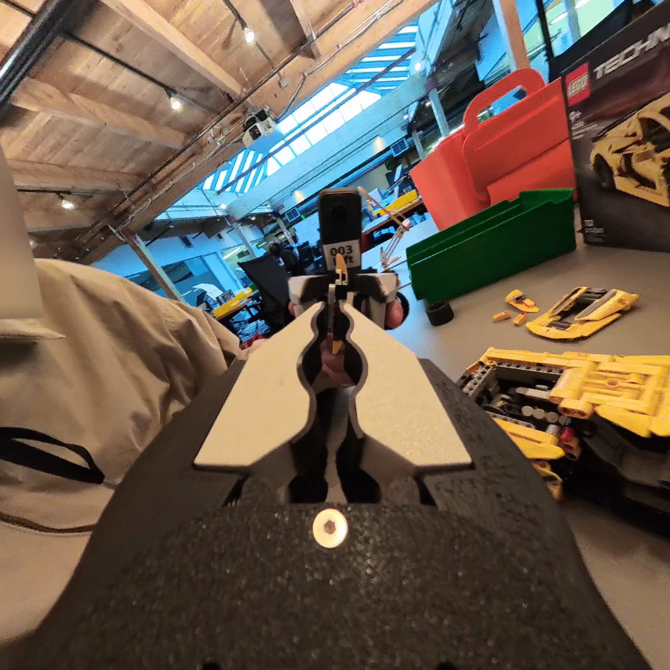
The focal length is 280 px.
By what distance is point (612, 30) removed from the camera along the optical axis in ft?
2.927

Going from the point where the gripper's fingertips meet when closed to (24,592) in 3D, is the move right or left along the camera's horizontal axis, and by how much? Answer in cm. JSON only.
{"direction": "left", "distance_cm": 22.6}

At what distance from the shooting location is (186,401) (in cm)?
42.5

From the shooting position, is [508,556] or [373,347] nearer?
[508,556]

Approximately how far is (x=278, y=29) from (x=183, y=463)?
550.5 cm

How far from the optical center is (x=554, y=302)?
39.5 cm

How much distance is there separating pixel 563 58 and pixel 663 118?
1314mm

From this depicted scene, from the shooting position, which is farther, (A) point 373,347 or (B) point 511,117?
(B) point 511,117

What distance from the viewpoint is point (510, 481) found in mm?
60

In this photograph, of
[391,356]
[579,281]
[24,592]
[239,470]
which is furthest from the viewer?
[579,281]

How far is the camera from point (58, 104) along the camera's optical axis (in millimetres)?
2832

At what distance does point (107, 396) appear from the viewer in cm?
31.8

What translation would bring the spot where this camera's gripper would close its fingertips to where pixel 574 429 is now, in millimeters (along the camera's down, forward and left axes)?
(75, 27, -153)

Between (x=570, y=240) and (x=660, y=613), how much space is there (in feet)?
1.723

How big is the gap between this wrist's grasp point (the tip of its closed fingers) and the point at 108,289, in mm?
365

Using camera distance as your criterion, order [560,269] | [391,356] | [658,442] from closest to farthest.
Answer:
[391,356] → [658,442] → [560,269]

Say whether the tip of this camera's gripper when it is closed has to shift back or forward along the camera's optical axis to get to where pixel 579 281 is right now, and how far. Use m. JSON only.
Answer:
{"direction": "forward", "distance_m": 0.258}

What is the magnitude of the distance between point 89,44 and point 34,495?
13.998 feet

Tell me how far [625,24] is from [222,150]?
18.088 feet

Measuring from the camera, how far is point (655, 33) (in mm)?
288

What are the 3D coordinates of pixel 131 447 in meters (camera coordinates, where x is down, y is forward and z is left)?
(0.127, 0.316, 0.229)

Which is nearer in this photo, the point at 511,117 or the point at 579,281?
the point at 579,281

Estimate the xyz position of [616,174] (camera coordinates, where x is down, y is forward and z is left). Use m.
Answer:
(-0.219, 0.383, -0.384)

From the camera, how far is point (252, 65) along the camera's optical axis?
13.338 ft

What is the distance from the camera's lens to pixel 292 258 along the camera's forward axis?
440.1cm

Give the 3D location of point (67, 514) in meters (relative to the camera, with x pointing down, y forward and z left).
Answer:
(0.159, 0.249, 0.237)

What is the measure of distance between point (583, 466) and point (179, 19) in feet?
15.233
